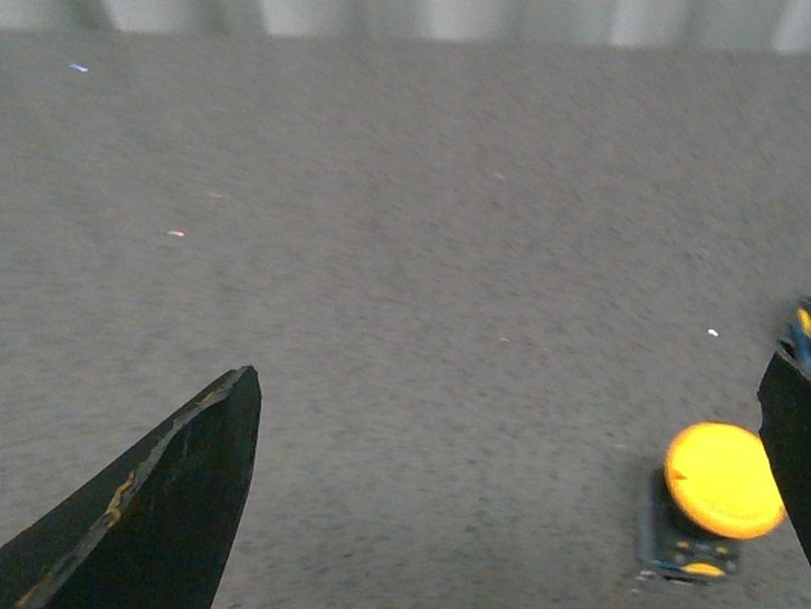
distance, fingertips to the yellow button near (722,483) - 13.3cm
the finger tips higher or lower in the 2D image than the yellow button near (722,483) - higher
